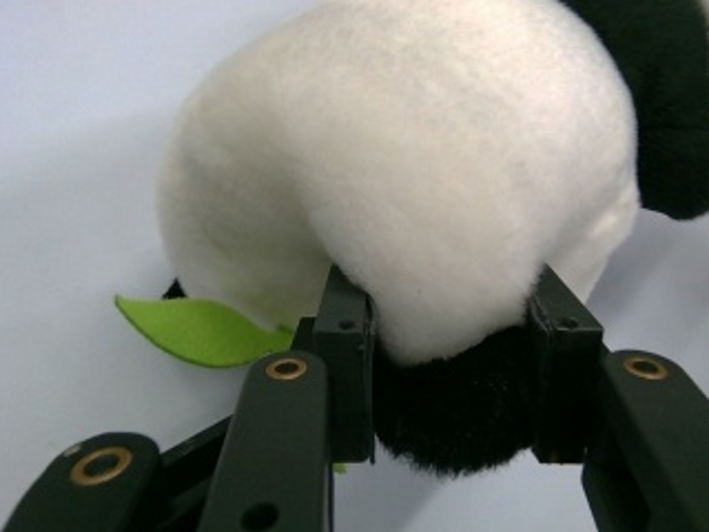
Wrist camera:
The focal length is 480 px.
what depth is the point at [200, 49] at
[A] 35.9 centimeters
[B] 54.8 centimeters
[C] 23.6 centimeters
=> [C]
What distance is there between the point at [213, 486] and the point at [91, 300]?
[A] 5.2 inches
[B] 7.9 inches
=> [A]
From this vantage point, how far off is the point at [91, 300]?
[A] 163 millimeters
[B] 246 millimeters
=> [A]
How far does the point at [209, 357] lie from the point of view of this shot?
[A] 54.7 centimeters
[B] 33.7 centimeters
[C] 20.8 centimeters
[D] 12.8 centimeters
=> [D]
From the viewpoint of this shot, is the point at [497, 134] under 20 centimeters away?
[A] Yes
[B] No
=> [A]
